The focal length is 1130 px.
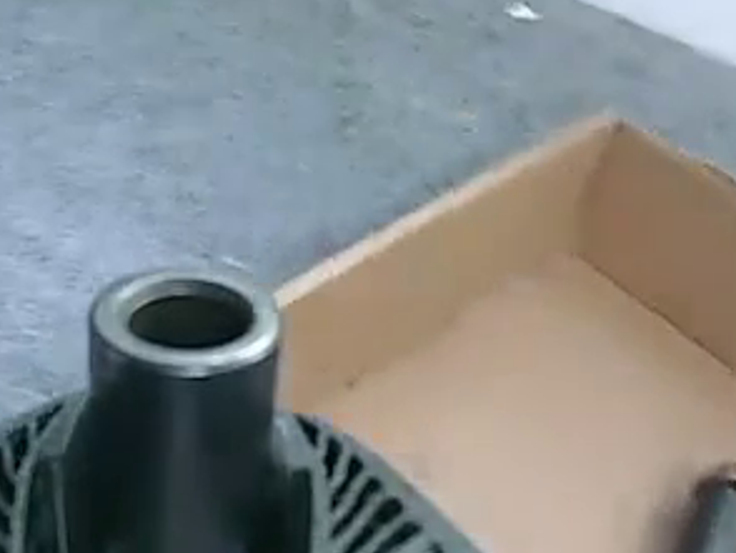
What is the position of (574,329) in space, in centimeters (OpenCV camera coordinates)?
(5.9, 1.5, 33.3)

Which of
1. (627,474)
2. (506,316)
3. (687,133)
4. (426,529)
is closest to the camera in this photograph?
(426,529)

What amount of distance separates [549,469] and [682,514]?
33mm

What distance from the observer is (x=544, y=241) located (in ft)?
1.123

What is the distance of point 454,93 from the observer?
1.354ft

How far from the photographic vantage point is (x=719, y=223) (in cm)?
31.8

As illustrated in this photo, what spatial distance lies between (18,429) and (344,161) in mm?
265

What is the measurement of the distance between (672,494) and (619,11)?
24.5 centimetres

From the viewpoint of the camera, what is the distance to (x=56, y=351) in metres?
0.288

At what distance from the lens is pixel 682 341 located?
33.9 cm

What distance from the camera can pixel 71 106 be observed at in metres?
0.363

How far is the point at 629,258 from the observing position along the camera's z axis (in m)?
0.343

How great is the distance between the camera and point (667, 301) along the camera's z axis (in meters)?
0.340

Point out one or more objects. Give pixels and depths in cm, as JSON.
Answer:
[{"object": "black sleeve", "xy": [184, 414], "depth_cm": 10.5}]

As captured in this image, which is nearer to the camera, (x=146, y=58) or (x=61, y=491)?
(x=61, y=491)

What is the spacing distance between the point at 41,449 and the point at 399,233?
0.558ft

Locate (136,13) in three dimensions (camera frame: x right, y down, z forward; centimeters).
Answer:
(-8.6, -9.8, 40.9)

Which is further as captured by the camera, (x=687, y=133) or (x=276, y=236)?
(x=687, y=133)
